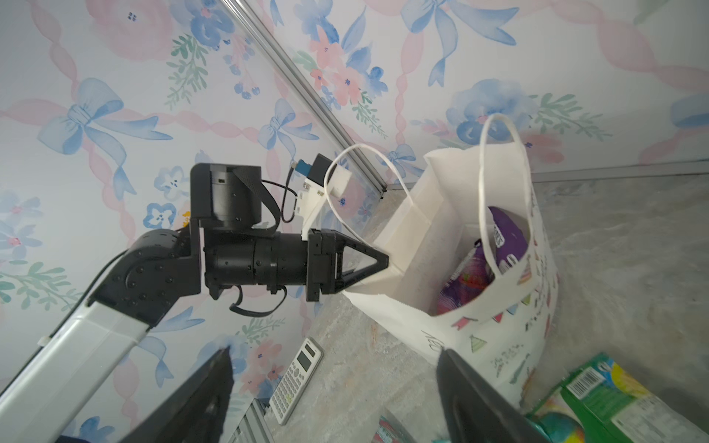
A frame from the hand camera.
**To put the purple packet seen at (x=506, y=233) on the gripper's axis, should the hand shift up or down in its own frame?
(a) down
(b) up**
(a) down

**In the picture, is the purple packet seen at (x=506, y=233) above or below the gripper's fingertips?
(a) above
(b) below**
(a) above

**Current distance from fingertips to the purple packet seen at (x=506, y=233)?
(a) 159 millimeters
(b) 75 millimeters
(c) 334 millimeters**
(c) 334 millimeters

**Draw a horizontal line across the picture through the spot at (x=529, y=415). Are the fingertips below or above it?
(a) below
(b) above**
(b) above

